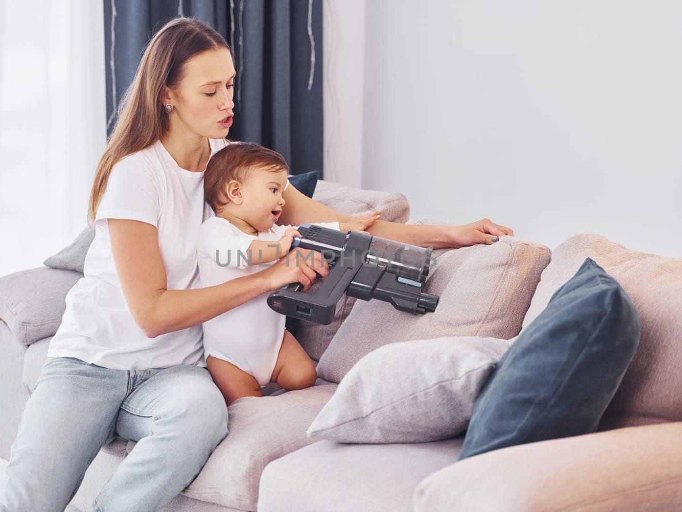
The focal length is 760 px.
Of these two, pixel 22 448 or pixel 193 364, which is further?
pixel 193 364

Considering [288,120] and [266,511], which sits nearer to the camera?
[266,511]

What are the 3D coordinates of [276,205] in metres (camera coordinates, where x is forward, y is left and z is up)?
(1.60, 0.14, 0.11)

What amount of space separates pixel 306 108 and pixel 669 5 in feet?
4.73

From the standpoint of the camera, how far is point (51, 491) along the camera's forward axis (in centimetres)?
131

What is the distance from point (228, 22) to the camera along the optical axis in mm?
2845

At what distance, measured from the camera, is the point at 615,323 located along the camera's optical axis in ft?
3.28

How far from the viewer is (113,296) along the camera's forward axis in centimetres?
151

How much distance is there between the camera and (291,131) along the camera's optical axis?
119 inches

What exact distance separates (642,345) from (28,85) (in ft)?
7.14

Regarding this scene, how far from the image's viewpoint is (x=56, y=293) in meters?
2.04

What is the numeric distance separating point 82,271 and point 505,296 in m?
1.30

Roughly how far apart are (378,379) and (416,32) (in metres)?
1.81

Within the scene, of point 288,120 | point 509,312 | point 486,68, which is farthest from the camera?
point 288,120

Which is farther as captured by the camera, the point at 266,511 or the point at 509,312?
the point at 509,312

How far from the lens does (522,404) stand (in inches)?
40.1

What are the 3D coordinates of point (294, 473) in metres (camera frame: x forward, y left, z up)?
(1.17, 0.07, -0.34)

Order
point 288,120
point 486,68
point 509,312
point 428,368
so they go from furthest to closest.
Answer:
point 288,120
point 486,68
point 509,312
point 428,368

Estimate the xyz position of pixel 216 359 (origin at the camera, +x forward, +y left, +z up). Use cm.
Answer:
(157, 26, -21)

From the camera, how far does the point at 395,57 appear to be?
2.81 metres

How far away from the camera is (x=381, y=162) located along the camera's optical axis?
117 inches

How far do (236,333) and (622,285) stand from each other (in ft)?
2.46

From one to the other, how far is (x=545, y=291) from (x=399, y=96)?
1.54m
